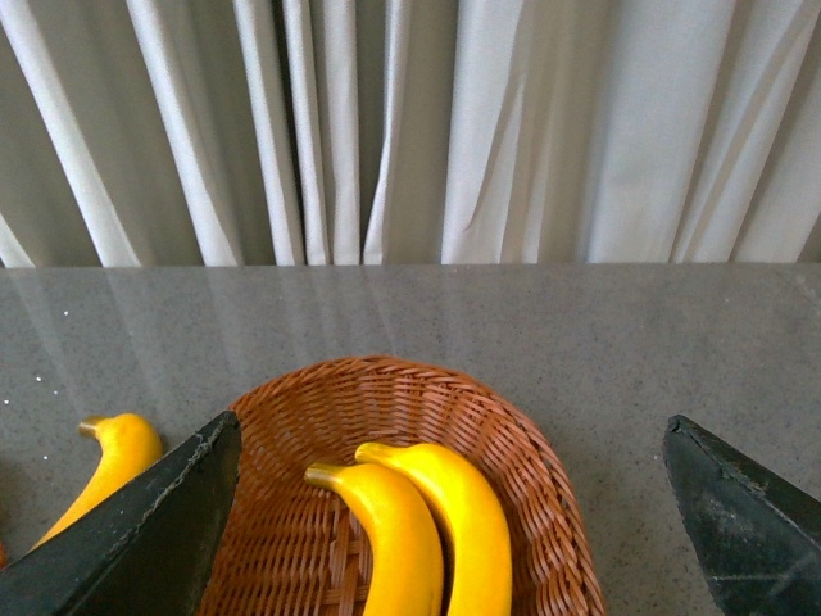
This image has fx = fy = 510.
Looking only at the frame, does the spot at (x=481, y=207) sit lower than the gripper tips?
no
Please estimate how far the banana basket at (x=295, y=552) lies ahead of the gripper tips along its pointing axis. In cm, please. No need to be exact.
12
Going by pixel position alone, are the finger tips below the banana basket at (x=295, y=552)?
no
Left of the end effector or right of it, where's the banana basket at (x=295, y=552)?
left
